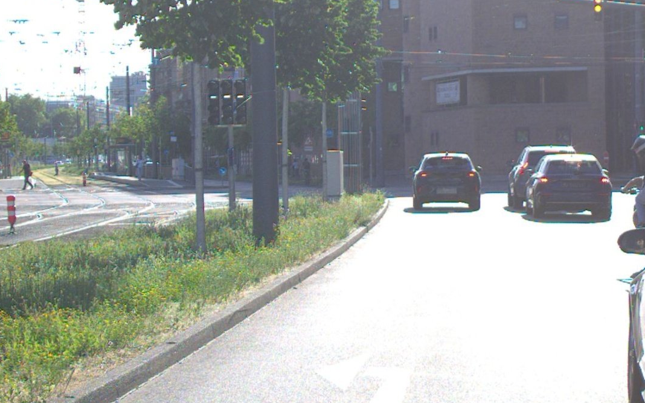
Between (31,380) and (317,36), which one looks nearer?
(31,380)

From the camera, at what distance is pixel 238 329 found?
16815 millimetres

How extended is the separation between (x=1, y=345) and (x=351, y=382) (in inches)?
106

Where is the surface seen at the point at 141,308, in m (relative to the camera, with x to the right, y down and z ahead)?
(-1.53, 0.90, 17.48)

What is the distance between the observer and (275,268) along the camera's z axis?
22.9 m

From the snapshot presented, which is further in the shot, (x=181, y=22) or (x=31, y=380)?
(x=181, y=22)

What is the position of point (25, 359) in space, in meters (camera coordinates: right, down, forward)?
(-1.95, 1.03, 13.59)

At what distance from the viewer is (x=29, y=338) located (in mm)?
14722

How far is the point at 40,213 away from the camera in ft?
146

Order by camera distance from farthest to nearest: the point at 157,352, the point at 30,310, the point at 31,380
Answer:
the point at 30,310, the point at 157,352, the point at 31,380

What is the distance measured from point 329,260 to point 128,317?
995 cm

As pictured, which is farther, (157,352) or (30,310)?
(30,310)

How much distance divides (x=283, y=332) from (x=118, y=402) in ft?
18.3

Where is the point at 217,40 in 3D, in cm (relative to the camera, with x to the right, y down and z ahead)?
(-129, -196, 2529)

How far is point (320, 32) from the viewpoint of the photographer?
1430 inches

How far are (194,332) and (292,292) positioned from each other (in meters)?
4.86

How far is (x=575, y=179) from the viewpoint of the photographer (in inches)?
1815

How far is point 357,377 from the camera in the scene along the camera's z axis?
14.0 meters

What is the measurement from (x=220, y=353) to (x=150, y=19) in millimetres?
9872

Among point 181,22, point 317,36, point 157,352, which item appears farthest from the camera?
point 317,36

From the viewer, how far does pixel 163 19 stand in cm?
2493

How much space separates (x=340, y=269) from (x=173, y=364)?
12.4m

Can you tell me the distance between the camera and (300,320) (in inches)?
744
